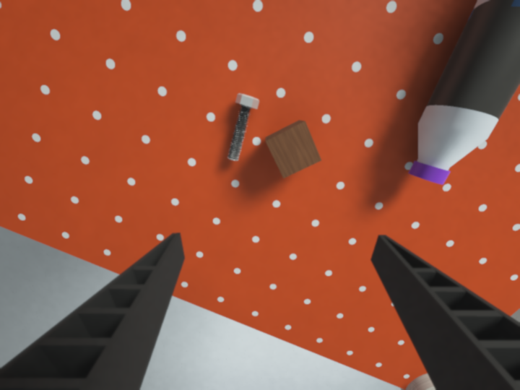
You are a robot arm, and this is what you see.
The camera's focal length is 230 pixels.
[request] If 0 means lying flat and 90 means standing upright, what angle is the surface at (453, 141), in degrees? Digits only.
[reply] 32
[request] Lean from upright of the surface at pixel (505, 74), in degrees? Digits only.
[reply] 84
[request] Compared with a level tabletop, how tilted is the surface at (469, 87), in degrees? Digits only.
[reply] 43
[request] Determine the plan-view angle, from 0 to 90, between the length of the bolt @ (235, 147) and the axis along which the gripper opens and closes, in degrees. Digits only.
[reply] 74
